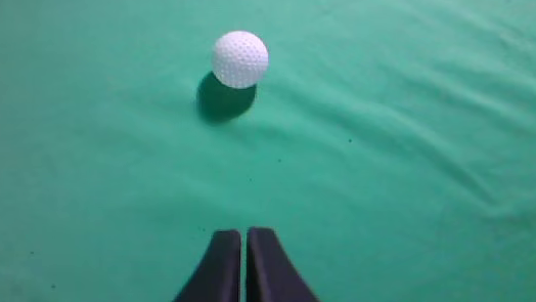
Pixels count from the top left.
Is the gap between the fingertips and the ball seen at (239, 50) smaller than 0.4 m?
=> yes
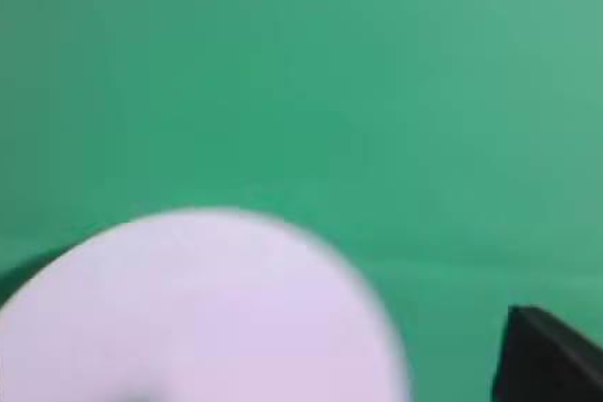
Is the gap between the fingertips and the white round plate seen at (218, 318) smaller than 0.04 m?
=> no
